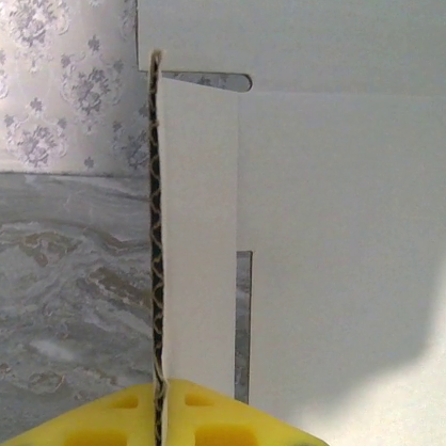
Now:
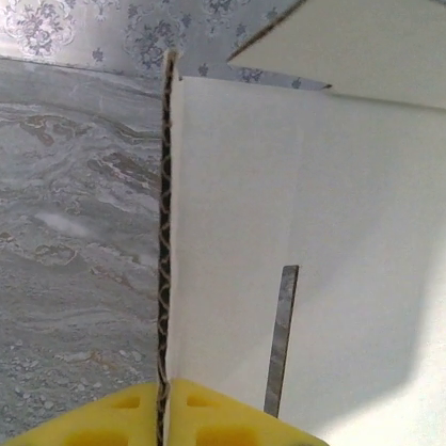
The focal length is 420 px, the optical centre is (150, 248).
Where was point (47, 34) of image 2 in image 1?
[44, 150]
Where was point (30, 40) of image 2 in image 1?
[29, 156]
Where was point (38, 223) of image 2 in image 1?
[32, 351]
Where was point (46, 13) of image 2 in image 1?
[42, 134]
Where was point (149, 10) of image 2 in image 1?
[132, 123]
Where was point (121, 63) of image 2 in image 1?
[110, 166]
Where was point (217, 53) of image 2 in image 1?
hidden
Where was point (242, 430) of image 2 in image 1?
on the gripper
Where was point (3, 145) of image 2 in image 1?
[4, 270]
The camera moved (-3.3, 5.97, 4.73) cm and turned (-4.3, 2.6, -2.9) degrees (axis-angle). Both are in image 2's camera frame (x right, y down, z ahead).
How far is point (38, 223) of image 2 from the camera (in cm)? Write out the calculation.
Same point in image 1: (32, 351)
Lens distortion: small
With the camera's turn undone = (32, 351) rotated by (4.3, -2.6, 2.9) degrees = (9, 313)
Disparity in y = 313 − 223 = 90 px
Pixels from centre = 313 − 248 = 65 px
Depth = (focal length × move down − pixels from centre × move ahead) / disparity = (420 × 5.97 − 65 × 4.73) / 90 = (2507.4 − 307.45) / 90 = 2199.95 / 90 = 24.4 cm
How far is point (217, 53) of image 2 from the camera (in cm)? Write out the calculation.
Same point in image 1: hidden, so can't triangulate
Estimated depth ≈ 45.0 cm
